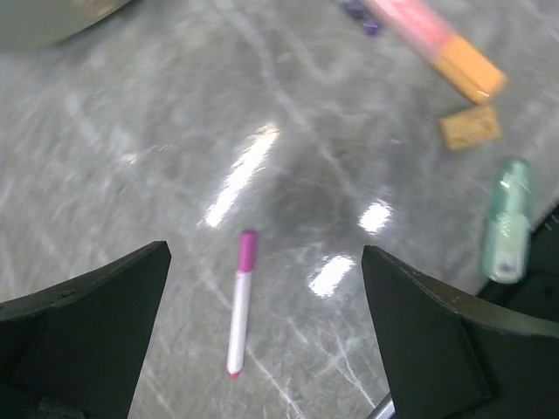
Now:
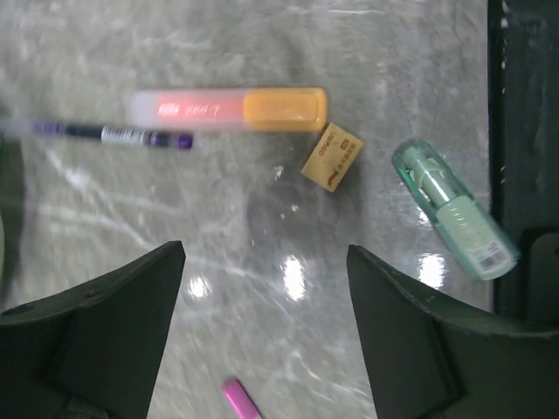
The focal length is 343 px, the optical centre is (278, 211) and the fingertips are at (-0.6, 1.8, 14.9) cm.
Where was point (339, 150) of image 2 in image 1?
[477, 125]
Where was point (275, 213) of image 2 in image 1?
[389, 135]
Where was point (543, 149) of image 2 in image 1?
out of view
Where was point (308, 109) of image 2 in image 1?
[488, 81]
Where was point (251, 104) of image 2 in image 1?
[455, 44]
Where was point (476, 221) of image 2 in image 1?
[516, 236]
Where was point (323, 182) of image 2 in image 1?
[451, 138]
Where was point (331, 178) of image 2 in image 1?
[456, 140]
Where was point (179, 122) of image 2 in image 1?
[389, 11]
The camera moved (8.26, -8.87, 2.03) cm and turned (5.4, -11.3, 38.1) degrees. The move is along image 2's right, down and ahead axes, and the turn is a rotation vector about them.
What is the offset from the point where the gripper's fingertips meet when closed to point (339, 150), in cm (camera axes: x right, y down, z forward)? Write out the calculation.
Same point in image 1: (477, 125)
Lens distortion: small
Corrected for the turn = (477, 125) rotated by (-5.4, 11.3, -38.1) degrees = (466, 14)
Parallax in y = 14 − 150 = -136 px
Pixels from centre = 14 − 211 = -197 px
Depth = (focal length × move down − pixels from centre × move ahead) / parallax = (343 × (-8.87) − (-197) × 2.03) / (-136) = (-3042.41 − (-399.91)) / (-136) = -2642.5 / (-136) = 19.4 cm
Right of the camera = (x − centre x) × depth / focal length = (339 − 278) × 19.4 / 343 = 3.5 cm
Down from the camera = (y − centre y) × depth / focal length = (150 − 211) × 19.4 / 343 = -3.5 cm
Offset = (right, down, depth) − fingertips = (3.5, -3.5, 19.4) − (-0.6, 1.8, 14.9) = (4.1, -5.3, 4.5) cm
Between the fingers? no
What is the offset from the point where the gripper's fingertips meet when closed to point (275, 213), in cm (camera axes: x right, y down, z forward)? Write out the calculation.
Same point in image 1: (389, 135)
Lens distortion: small
Corrected for the turn = (389, 135) rotated by (-5.4, 11.3, -38.1) degrees = (395, 86)
Parallax in y = 86 − 213 = -127 px
Pixels from centre = 86 − 211 = -125 px
Depth = (focal length × move down − pixels from centre × move ahead) / parallax = (343 × (-8.87) − (-125) × 2.03) / (-127) = (-3042.41 − (-253.75)) / (-127) = -2788.66 / (-127) = 22.0 cm
Right of the camera = (x − centre x) × depth / focal length = (275 − 278) × 22.0 / 343 = -0.2 cm
Down from the camera = (y − centre y) × depth / focal length = (213 − 211) × 22.0 / 343 = 0.1 cm
Offset = (right, down, depth) − fingertips = (-0.2, 0.1, 22.0) − (-0.6, 1.8, 14.9) = (0.4, -1.7, 7.1) cm
Between the fingers? no
